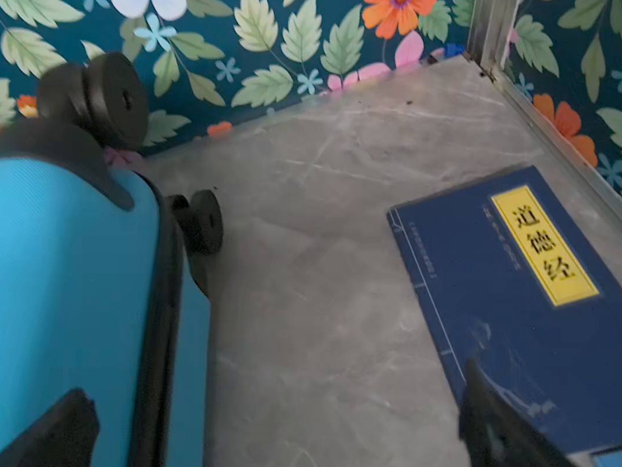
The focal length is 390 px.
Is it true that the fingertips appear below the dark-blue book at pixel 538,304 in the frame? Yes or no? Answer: Yes.
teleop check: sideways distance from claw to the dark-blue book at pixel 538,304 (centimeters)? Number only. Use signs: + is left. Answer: -19
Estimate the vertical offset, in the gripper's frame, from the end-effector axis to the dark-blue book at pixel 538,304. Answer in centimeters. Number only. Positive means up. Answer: -11
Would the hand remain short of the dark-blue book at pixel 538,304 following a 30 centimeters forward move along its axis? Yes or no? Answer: No.
